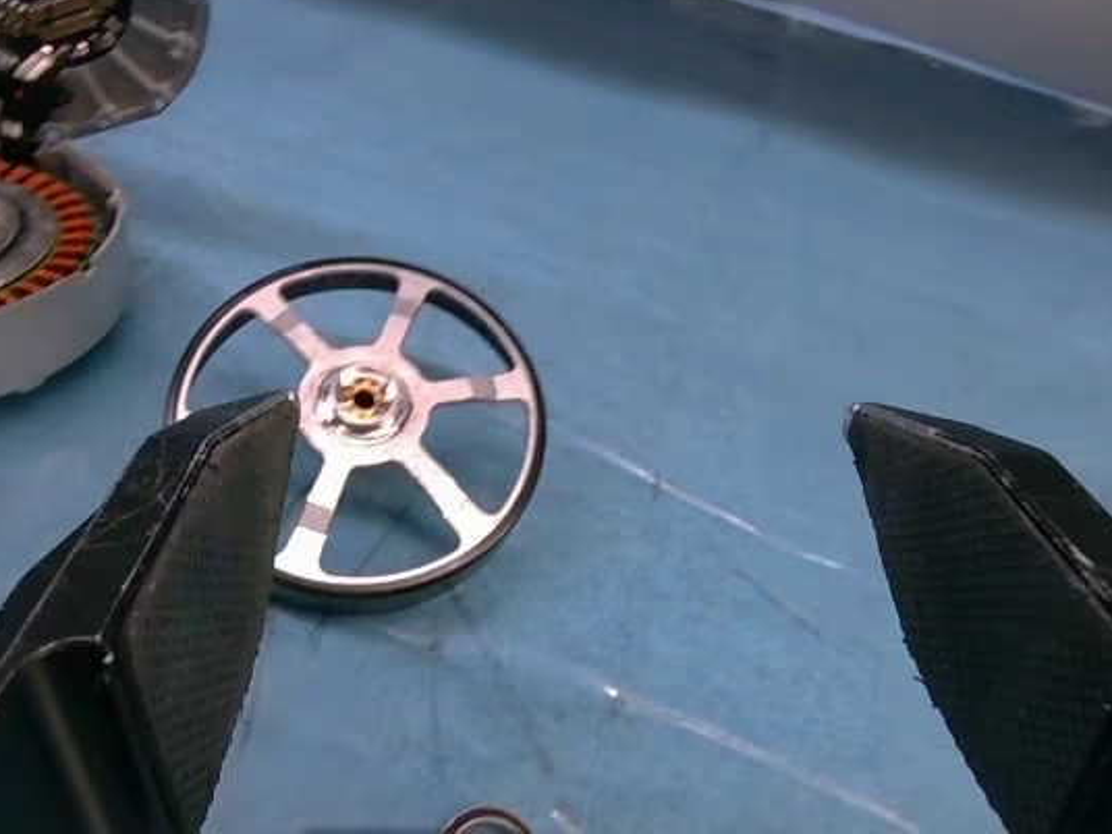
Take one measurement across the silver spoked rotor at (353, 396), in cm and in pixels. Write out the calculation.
Actual size ≈ 8.4 cm
Endpoints: (271, 276), (472, 568)
Size in pixels = sqrt((472 - 271)^2 + (568 - 276)^2) = 354 px
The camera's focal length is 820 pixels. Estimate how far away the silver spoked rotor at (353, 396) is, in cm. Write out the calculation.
Depth = focal length * actual size / size in pixels = 820 * 8.4 / 354 = 19.5 cm
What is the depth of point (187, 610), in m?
0.067
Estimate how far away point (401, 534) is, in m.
0.192
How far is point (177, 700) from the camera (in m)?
0.064
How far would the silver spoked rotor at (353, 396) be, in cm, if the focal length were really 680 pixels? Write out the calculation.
Depth = focal length * actual size / size in pixels = 680 * 8.4 / 354 = 16.1 cm
